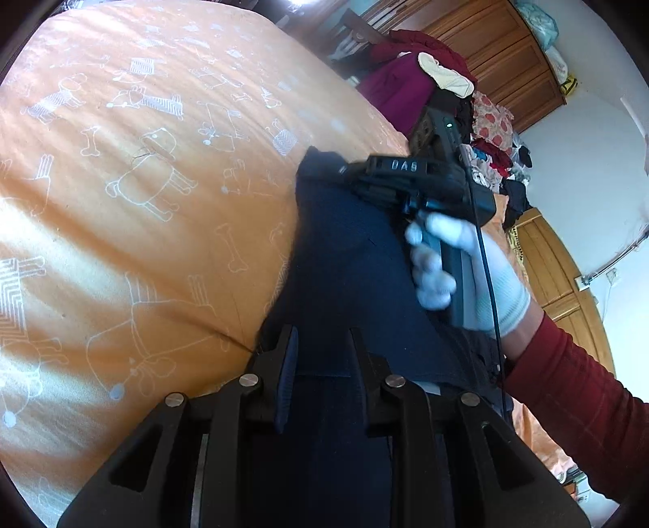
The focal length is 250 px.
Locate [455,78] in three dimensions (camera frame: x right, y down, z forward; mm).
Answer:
(788, -1128, 979)

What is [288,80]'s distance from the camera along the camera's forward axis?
1.033 ft

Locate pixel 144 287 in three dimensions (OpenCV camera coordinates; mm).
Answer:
(-67, 7, 77)

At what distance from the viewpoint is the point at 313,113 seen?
0.976 feet

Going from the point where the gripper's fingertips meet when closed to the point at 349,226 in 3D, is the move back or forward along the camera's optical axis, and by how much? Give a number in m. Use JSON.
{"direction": "forward", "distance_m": 0.059}

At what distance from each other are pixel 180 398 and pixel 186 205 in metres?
0.09

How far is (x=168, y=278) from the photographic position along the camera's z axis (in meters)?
0.09

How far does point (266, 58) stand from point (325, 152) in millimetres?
274

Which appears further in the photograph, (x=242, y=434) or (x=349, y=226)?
(x=349, y=226)

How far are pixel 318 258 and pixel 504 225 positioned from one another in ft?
5.67

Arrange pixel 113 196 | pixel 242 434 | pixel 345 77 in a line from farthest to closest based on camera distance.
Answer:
pixel 345 77, pixel 113 196, pixel 242 434

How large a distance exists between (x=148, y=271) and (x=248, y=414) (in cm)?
6.6

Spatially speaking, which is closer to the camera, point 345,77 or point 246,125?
point 246,125

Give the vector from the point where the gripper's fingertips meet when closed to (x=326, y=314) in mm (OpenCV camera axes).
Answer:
(3, -10, 6)

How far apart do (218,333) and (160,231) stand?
0.05 m

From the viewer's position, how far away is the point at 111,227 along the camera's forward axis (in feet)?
0.24

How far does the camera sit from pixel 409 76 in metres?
1.06

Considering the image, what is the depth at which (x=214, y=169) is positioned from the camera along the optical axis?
0.13m

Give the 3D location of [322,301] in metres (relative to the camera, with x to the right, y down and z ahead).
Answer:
(0.000, 0.018, 0.140)

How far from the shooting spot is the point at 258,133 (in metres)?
0.18

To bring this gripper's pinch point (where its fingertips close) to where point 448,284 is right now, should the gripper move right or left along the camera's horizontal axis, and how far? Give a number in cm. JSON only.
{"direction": "right", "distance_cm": 10.2}

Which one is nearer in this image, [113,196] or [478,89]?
[113,196]

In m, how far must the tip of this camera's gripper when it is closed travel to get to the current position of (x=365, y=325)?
0.03

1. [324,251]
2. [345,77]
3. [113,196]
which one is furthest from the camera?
[345,77]

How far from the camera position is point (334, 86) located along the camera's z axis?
0.55 m

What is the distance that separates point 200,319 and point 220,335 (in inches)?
0.42

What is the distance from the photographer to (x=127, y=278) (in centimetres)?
7.2
